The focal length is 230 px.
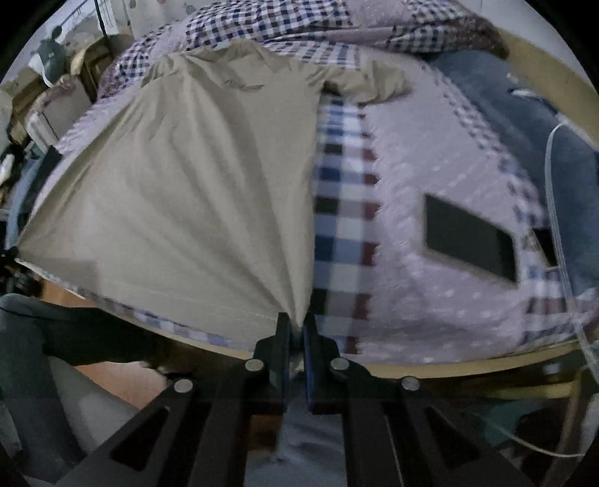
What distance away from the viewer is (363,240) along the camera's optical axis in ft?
0.688

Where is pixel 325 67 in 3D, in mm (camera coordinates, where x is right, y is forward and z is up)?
(70, 400, 453)

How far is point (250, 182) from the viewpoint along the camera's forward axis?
0.239 metres

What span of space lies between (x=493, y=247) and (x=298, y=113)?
33.9 centimetres

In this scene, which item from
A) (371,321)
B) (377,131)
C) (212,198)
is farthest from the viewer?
(377,131)

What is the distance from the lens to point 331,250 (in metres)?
0.208

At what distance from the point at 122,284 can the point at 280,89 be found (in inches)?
16.71

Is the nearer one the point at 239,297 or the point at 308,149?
the point at 239,297

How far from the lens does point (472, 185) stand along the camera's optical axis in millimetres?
236

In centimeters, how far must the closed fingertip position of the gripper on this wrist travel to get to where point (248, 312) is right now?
7.8

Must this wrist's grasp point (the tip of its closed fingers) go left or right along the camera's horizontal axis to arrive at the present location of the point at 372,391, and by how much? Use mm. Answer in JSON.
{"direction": "right", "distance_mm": 23}

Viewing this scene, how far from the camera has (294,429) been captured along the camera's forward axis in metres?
0.204

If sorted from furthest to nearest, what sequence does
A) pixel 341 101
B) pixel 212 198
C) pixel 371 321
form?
pixel 341 101 > pixel 212 198 > pixel 371 321

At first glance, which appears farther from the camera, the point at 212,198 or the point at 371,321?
the point at 212,198

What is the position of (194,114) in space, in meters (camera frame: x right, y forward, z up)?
(-0.175, 0.315, 0.254)

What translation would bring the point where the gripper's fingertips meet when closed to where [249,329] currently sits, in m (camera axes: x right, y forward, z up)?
(-0.041, 0.063, -0.023)

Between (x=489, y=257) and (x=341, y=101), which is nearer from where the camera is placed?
(x=489, y=257)

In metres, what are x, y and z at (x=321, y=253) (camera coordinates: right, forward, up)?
(0.023, 0.208, 0.006)

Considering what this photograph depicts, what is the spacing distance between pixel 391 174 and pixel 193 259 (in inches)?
9.41

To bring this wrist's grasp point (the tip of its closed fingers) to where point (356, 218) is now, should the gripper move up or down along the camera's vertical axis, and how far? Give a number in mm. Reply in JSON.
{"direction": "up", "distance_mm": 78}

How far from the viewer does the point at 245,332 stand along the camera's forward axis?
194 mm

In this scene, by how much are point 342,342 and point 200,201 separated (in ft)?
0.678

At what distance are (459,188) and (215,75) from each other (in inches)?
19.87

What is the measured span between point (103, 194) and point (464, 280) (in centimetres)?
50.8

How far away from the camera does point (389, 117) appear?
1.080 feet

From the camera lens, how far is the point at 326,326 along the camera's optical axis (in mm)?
194

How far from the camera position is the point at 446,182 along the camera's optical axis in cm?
23.9
